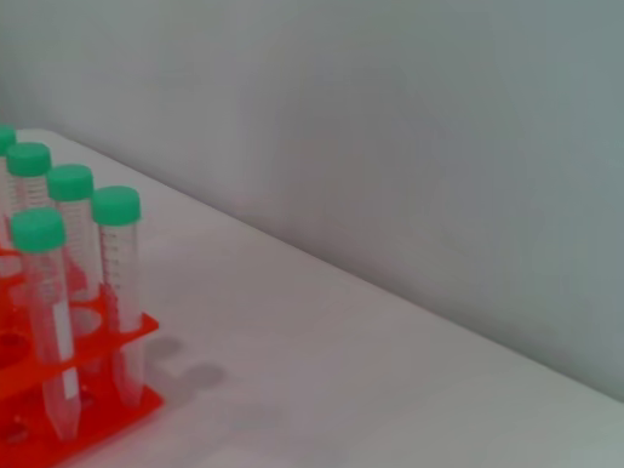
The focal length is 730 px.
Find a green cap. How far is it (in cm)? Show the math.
Location: (113, 203)
Endpoints: (91, 206), (139, 206)
Size in the image = 139 − 91 = 48 px
True size ≈ 2.0 cm
Depth = focal length × true size / size in the image = 730 × 2.0 / 48 = 30.4 cm
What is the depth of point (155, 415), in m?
0.39
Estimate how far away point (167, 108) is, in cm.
62.9
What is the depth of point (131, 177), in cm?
67.6
